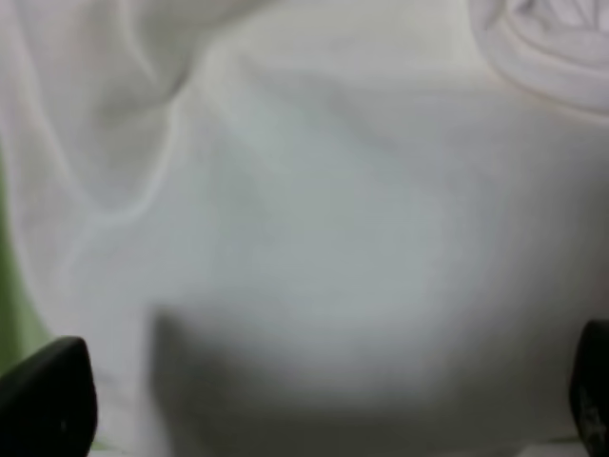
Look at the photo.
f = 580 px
point (148, 20) distance from point (130, 47) (centimetres)	1.1
point (148, 20) observed depth (centimetres)	19.5
distance camera to point (500, 79) (centimetres)	18.7
point (61, 47) distance from lens (centimetres)	19.7
estimated depth of point (125, 99) (centimetres)	19.9
point (16, 234) camera range (centimetres)	20.6
